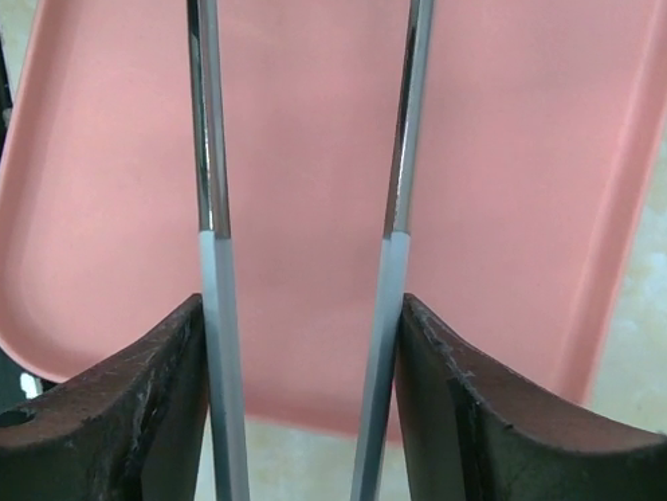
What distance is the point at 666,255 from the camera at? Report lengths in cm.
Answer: 23.5
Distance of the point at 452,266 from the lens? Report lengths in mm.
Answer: 219
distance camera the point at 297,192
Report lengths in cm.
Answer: 20.8
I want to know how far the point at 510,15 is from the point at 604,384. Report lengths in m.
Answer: 0.150
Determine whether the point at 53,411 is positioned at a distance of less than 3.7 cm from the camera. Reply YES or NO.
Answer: NO
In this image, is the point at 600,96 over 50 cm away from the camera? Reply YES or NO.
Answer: NO
